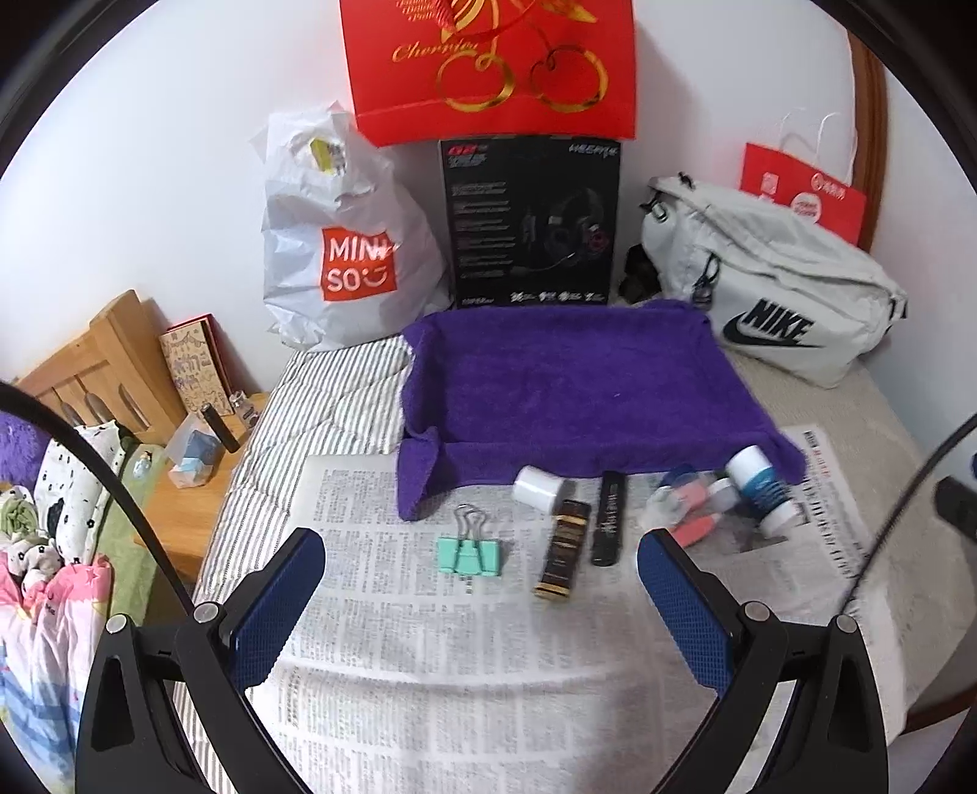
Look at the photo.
Is the white roll more than 3.5 inches in width? (Y/N)
N
Of the purple cloth tray and the dark gold-trimmed tube @ (562, 548), which sits deeper in the scene?
purple cloth tray
Which of the newspaper and the mint binder clips is at the front, depth-wise?
newspaper
What's the camera's distance to the black tube @ (610, 516), in inches? Round it.
10
